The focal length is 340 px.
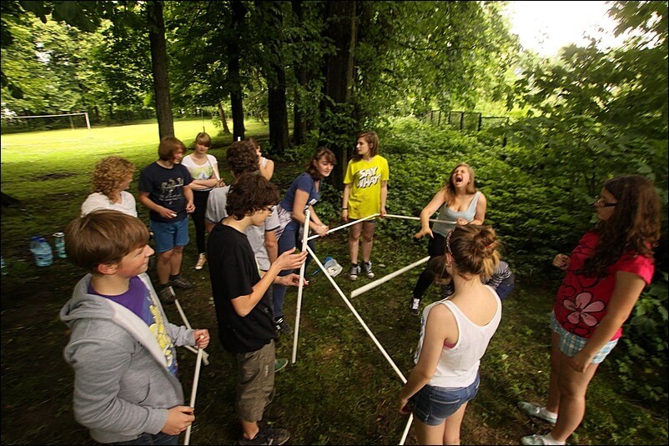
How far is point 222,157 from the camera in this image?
47.2ft

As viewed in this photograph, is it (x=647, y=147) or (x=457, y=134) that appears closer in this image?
(x=647, y=147)

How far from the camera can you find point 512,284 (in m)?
3.26

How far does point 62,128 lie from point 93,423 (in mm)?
41247

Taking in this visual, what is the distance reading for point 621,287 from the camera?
1.97 metres

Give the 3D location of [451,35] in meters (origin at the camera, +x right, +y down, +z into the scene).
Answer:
(2.36, -3.78, 6.83)

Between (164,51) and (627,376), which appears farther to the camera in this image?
(164,51)

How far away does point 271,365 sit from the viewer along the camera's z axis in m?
2.49

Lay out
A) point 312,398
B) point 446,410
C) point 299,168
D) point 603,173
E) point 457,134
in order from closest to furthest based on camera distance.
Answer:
point 446,410 → point 312,398 → point 603,173 → point 299,168 → point 457,134

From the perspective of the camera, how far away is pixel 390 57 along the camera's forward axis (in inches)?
285

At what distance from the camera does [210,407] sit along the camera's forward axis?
3.05 m

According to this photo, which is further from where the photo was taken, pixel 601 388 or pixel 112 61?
pixel 112 61

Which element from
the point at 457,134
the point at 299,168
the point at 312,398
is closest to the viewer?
the point at 312,398

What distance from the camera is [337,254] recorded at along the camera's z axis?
19.6ft

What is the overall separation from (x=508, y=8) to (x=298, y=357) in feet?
26.2

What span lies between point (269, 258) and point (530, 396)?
281 cm

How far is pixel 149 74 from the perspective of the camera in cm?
1238

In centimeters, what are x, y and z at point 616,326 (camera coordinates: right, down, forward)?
(166, 61, 200)

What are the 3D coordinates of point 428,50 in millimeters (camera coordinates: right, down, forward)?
(1969, -3623, 7117)

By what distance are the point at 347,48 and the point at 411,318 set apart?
5.06 m

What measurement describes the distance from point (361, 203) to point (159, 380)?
3.52 meters

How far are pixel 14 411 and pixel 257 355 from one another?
2451 mm

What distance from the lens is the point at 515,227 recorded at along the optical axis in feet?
19.6
